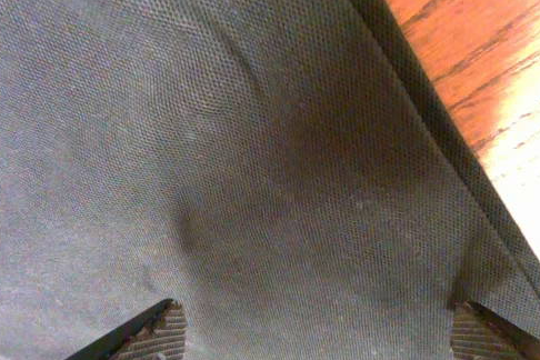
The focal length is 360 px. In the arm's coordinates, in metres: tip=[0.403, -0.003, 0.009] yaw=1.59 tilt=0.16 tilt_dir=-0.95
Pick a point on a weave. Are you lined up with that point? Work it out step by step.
Weave: pixel (298, 156)
Going straight down, the gripper lands at: (325, 276)
Offset right in the picture ≈ -0.008 m
Offset up in the picture ≈ 0.039 m
Picture right, in the arm's axes = (cos(yaw), sin(yaw)) = (cos(1.59), sin(1.59)) = (-0.019, 1.000)
Picture up, in the arm's axes = (-sin(yaw), cos(yaw)) = (-1.000, -0.019)
Move = offset right × picture right + offset up × picture up = -0.008 × (-0.019, 1.000) + 0.039 × (-1.000, -0.019) = (-0.039, -0.009) m
New position = tip + move = (0.403, -0.003) + (-0.039, -0.009) = (0.364, -0.012) m
Distance to move = √((-0.039)² + (-0.009)²) = 0.040 m
Lined up (within 0.02 m)? 0.040 ≥ 0.02, so no
